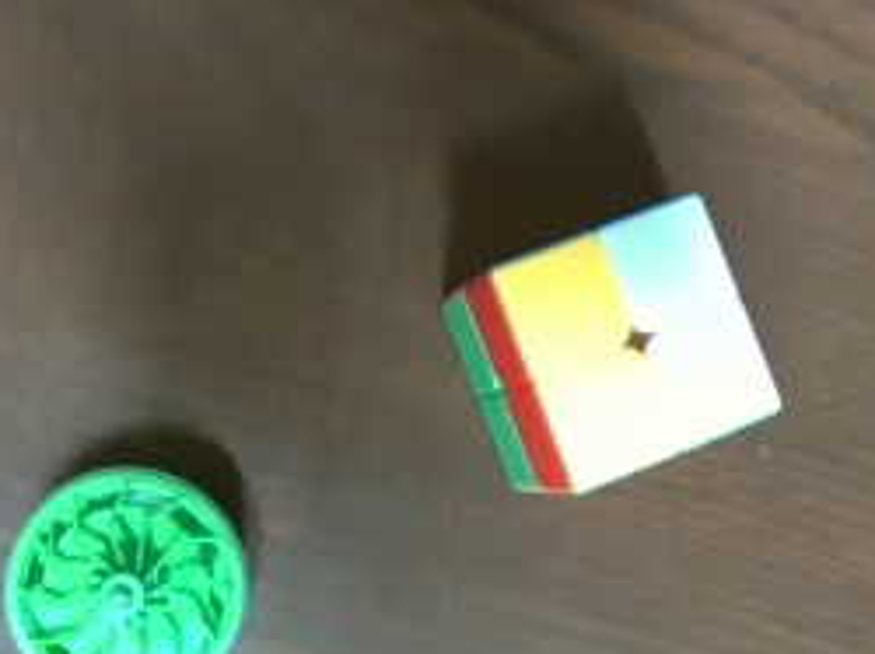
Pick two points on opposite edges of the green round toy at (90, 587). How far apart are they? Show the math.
Real span ≈ 5.1 cm
Edge pixels: (5, 587), (246, 587)
Apparent span = 246 - 5 = 241 px
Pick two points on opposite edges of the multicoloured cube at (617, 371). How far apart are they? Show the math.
Real span ≈ 4.8 cm
Edge pixels: (567, 243), (652, 461)
Apparent span = sqrt((652 - 567)^2 + (461 - 243)^2) = 234 px
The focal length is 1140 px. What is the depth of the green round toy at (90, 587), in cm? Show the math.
Distance = focal length * real span / apparent span = 1140 * 5.1 / 241 = 24.1 cm
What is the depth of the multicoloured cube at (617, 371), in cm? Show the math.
Distance = focal length * real span / apparent span = 1140 * 4.8 / 234 = 23.4 cm
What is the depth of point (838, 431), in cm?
29.2
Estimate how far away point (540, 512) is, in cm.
28.1
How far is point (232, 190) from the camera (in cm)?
27.6
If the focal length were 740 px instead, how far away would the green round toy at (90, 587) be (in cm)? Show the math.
Distance = focal length * real span / apparent span = 740 * 5.1 / 241 = 15.7 cm
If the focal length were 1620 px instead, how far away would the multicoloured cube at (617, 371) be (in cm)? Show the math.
Distance = focal length * real span / apparent span = 1620 * 4.8 / 234 = 33.2 cm
